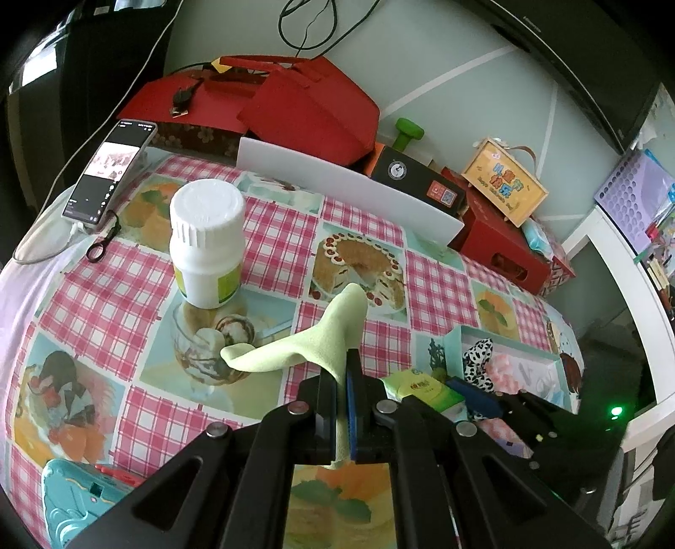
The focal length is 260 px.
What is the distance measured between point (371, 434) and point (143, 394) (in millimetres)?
180

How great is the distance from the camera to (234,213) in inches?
5.75

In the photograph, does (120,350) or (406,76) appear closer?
(120,350)

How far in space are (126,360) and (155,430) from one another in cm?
6.1

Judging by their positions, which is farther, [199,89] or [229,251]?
[199,89]

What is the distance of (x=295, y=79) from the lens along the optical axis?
29.7cm

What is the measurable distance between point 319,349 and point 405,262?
0.258 metres

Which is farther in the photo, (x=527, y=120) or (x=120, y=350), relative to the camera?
(x=527, y=120)

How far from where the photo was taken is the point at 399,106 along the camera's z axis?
0.516 m

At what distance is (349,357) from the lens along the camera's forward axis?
106 mm

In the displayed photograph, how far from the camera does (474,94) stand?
44.4 cm

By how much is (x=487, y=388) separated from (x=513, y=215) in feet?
1.682

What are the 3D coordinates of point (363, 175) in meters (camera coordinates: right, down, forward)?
(0.043, -0.180, 0.376)

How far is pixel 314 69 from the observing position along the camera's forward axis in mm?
375

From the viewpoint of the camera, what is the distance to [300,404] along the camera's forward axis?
7.7 centimetres

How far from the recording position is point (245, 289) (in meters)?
0.235

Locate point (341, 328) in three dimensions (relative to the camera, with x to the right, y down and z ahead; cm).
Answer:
(0.2, 1.6, 10.9)

